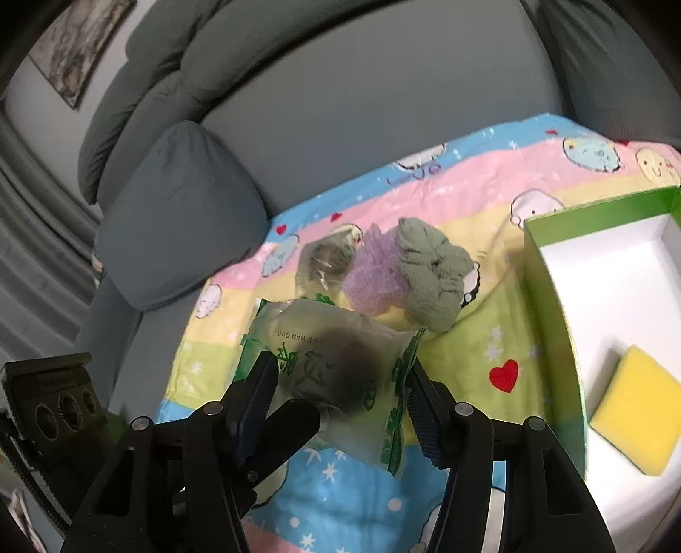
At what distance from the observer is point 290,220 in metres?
0.549

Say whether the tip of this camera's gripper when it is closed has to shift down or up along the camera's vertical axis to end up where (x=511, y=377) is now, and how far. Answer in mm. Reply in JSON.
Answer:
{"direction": "down", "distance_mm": 29}

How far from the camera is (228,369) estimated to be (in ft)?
1.204

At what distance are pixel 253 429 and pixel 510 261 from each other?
244 millimetres

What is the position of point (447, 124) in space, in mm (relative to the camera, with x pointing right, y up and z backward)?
(198, 304, -379)

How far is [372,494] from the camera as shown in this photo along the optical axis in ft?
0.537

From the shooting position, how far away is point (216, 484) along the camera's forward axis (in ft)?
0.131

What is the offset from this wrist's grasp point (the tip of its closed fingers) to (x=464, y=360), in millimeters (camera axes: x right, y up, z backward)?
(101, -20, -60)

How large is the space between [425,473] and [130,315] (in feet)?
3.536

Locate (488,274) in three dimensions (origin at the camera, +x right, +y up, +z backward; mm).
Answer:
(140, 15, -217)

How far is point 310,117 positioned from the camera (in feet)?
1.417

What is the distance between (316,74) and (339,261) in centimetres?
38.0

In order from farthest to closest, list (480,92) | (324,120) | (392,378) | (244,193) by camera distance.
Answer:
(244,193) → (324,120) → (480,92) → (392,378)

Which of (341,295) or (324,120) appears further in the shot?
(324,120)

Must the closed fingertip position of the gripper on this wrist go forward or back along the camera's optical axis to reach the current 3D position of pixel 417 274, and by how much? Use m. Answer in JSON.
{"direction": "forward", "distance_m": 0.072}

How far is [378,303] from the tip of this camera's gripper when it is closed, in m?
0.121

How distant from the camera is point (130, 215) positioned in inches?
18.50

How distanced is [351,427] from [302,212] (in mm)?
507

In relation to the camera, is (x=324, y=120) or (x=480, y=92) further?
(x=324, y=120)

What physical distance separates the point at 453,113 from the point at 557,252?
356 mm

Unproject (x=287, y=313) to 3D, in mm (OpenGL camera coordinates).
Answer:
(-25, -11, -126)

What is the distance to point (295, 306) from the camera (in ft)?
0.422

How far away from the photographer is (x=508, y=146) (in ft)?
0.962

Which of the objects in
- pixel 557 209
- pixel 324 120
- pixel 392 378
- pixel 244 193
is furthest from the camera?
pixel 244 193

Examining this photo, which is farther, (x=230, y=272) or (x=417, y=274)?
(x=230, y=272)

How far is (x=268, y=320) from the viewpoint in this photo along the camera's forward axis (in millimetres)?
128

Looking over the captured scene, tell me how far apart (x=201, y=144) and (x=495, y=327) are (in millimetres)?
560
